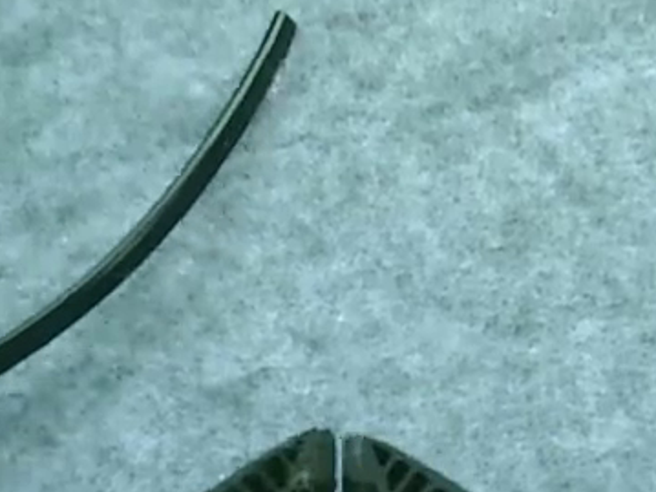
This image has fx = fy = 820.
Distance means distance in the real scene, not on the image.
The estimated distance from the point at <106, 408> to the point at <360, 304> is 4.6 cm.
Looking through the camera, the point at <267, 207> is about 15.2 cm away.
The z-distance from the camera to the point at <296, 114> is 15.5 cm.
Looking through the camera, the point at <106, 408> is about 14.2 cm away.
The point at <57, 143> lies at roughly 15.8 cm from the camera.
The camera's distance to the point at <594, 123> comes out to 14.5 cm.
